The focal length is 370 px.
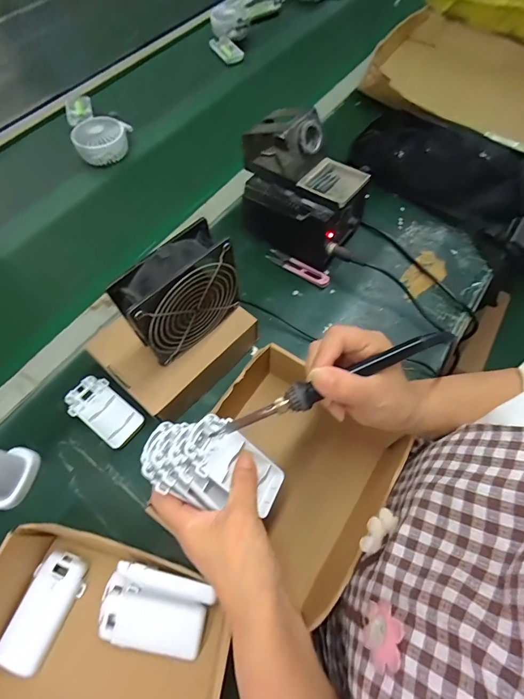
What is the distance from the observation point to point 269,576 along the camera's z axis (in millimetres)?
267

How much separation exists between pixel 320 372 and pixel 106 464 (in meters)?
0.284

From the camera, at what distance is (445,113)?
1045 mm

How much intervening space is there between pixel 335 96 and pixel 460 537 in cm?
89.4

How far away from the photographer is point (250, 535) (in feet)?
0.906

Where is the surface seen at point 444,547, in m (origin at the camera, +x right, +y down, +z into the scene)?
(0.131, 0.143, 0.269)

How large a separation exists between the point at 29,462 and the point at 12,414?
0.070 metres

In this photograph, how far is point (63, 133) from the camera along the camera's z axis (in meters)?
0.689

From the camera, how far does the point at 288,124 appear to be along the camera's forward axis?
45.7cm

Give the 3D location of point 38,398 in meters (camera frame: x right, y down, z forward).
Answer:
(-0.277, 0.061, 0.463)

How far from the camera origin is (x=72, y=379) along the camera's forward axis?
1.560 ft

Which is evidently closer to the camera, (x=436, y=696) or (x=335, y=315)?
(x=436, y=696)

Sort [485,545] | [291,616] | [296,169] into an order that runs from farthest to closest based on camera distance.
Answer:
[296,169] > [291,616] > [485,545]

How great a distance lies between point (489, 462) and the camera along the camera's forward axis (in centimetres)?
27.9

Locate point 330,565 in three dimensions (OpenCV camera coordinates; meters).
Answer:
(0.073, 0.230, 0.398)

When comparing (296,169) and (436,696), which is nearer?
(436,696)

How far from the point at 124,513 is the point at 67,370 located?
195 mm

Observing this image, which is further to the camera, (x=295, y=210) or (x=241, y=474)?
(x=295, y=210)

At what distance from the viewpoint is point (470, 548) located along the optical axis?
0.259 m

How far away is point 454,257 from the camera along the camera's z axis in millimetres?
561

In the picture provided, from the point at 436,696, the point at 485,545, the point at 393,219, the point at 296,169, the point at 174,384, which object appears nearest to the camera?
the point at 436,696

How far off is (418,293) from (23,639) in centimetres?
59.2

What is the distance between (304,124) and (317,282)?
0.647 feet
